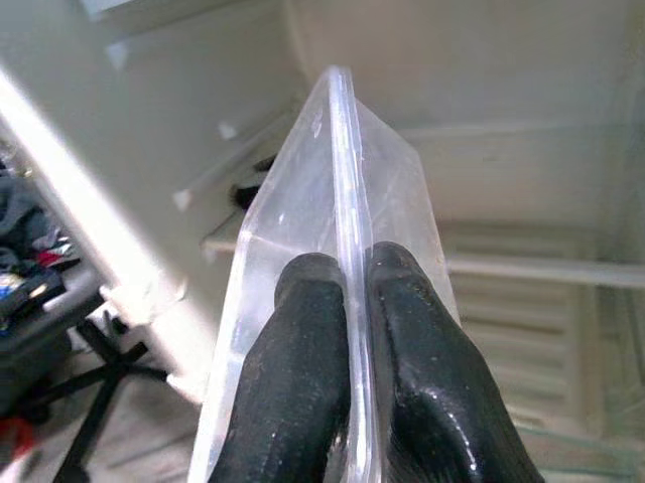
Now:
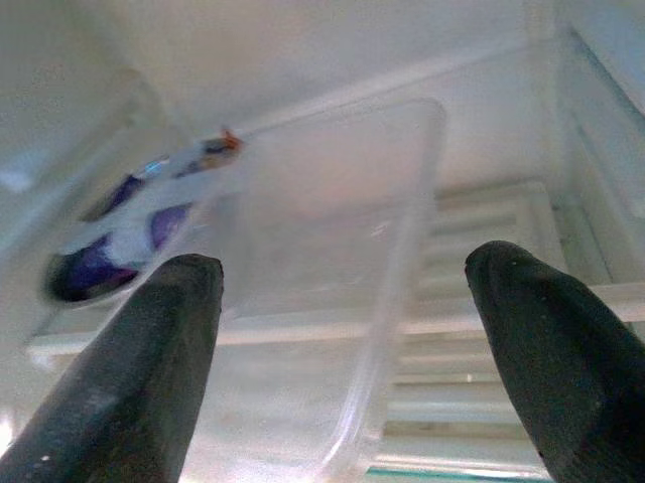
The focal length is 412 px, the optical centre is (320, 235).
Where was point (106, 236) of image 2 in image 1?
hidden
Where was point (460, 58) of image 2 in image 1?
[553, 124]
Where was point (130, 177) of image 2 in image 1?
hidden
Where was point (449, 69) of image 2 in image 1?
[543, 130]
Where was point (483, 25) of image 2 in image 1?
[577, 105]
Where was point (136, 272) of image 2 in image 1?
hidden
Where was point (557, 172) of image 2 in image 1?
[607, 226]
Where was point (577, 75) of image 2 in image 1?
[638, 156]
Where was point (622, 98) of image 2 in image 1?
out of view
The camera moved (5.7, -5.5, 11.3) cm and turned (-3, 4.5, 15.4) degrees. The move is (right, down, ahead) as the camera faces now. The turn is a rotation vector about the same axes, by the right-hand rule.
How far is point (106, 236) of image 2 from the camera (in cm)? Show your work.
Match in image 1: hidden, so can't triangulate
Depth by eye ≈ 26.3 cm
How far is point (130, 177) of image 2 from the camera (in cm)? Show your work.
Match in image 1: hidden, so can't triangulate
Depth by eye ≈ 33.7 cm
